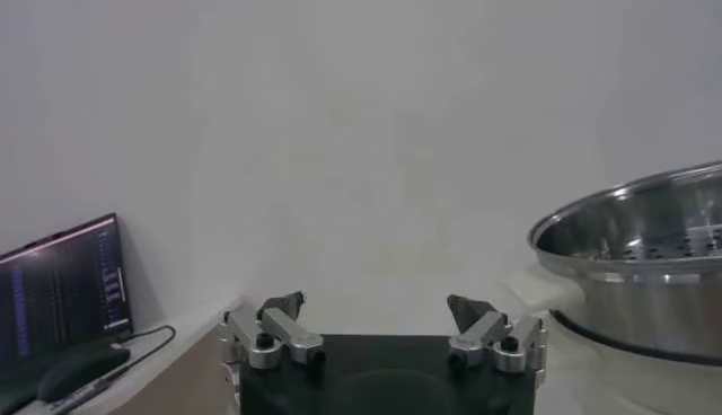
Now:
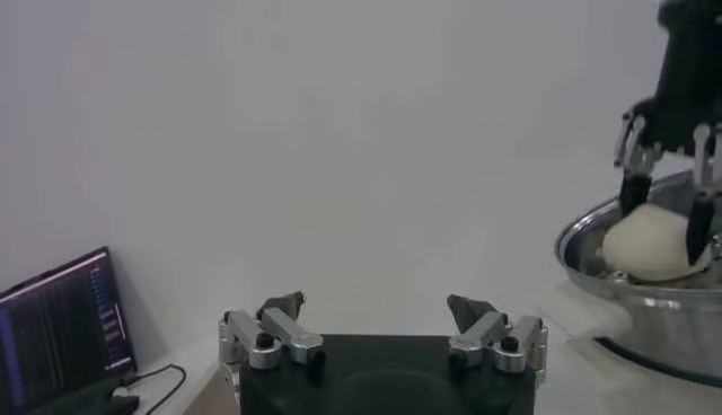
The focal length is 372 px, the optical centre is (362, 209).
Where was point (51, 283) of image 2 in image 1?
[61, 244]
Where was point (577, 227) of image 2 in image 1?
[555, 218]
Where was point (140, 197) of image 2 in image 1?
[149, 168]
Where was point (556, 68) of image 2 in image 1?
[555, 69]
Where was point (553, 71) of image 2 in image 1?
[551, 72]
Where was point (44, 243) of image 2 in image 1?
[58, 205]
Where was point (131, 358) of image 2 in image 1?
[129, 319]
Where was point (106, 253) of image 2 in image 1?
[114, 219]
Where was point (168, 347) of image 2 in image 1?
[165, 313]
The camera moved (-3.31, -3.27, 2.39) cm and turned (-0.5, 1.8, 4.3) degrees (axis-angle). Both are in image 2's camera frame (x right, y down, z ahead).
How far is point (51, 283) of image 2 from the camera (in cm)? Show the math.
Match in image 1: (61, 244)
Lens distortion: small
With the camera's turn undone = (61, 244) rotated by (0.5, -1.8, -4.3) degrees = (45, 265)
Disparity in y = 265 - 283 = -18 px
Pixels from centre = 265 - 209 = 56 px
Depth = (focal length * move down - pixels from centre * move ahead) / disparity = (372 * (-3.27) - 56 * 2.39) / (-18) = (-1216.44 - 133.84) / (-18) = -1350.28 / (-18) = 75.0 cm
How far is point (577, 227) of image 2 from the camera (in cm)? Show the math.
Match in image 1: (555, 218)
Lens distortion: small
With the camera's turn undone = (555, 218) rotated by (0.5, -1.8, -4.3) degrees = (540, 201)
Disparity in x = 540 - 577 = -37 px
Pixels from centre = 540 - 362 = 178 px
Depth = (focal length * move right - pixels from centre * move ahead) / disparity = (372 * (-3.31) - 178 * 2.39) / (-37) = (-1231.32 - 425.42) / (-37) = -1656.74 / (-37) = 44.8 cm
